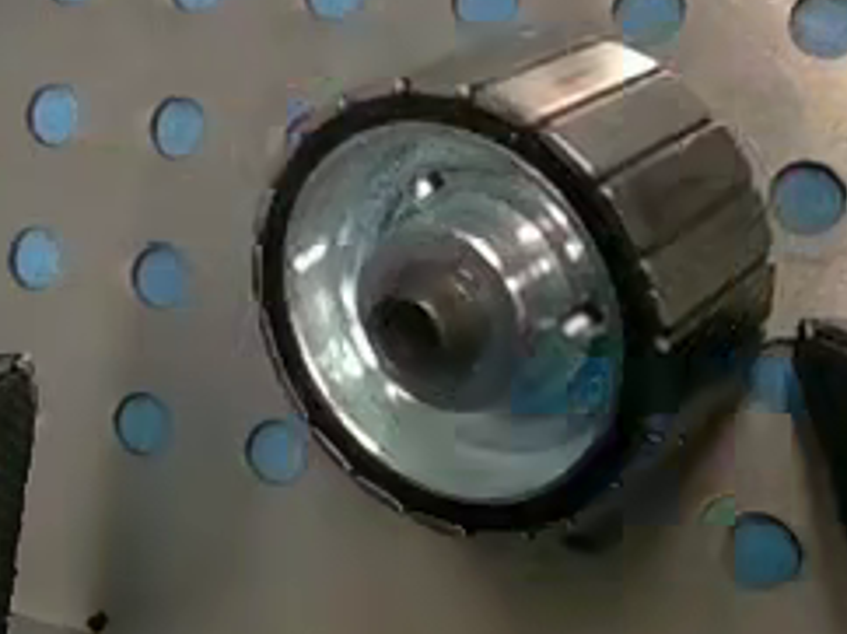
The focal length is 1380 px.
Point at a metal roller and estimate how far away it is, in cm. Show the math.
Position in the image: (516, 239)
Edge pixels: (438, 68), (601, 501)
Span in the image = √((601 - 438)² + (501 - 68)²) = 463 px
True span ≈ 3.7 cm
Depth = focal length · true span / span in the image = 1380 · 3.7 / 463 = 11.0 cm
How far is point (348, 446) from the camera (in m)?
0.119
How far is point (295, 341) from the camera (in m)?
0.120
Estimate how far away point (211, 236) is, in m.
0.142
